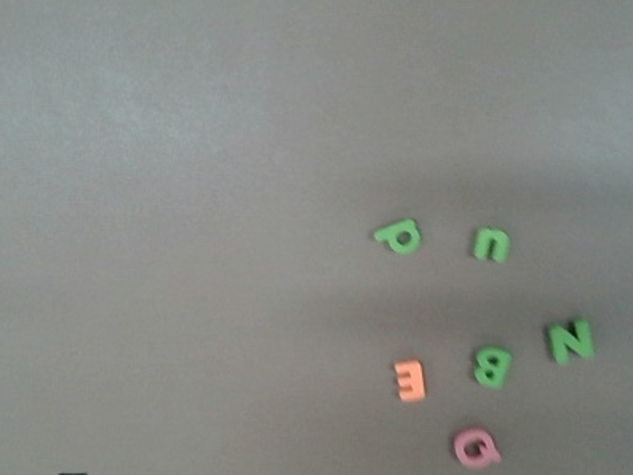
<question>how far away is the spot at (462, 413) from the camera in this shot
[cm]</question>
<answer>Somewhere near 50.8 cm.</answer>
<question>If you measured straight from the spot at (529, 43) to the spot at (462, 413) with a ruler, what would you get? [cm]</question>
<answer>My estimate is 29.4 cm.</answer>
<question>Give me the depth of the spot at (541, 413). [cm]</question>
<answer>50.8 cm or so.</answer>
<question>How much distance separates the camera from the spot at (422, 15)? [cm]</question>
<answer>Its depth is about 46.5 cm.</answer>
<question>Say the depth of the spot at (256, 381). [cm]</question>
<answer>Close to 50.7 cm.</answer>
